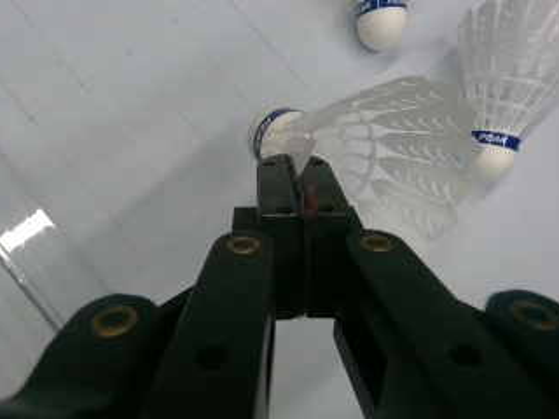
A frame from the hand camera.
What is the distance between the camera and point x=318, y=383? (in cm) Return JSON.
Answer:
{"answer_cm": 18.0}
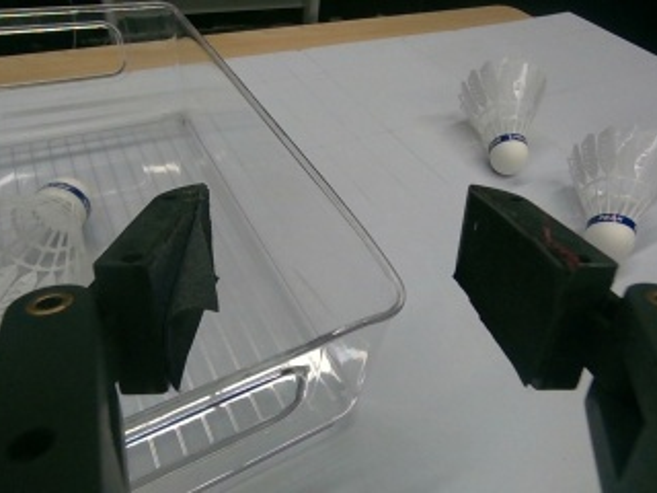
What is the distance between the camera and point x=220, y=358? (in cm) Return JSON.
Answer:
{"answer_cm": 19.5}
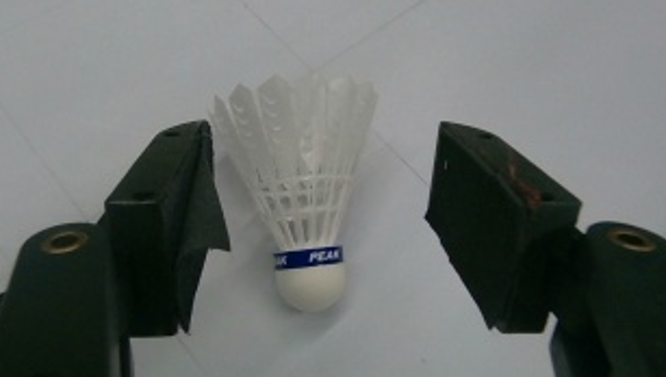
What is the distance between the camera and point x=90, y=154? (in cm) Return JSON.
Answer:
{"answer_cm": 18.7}
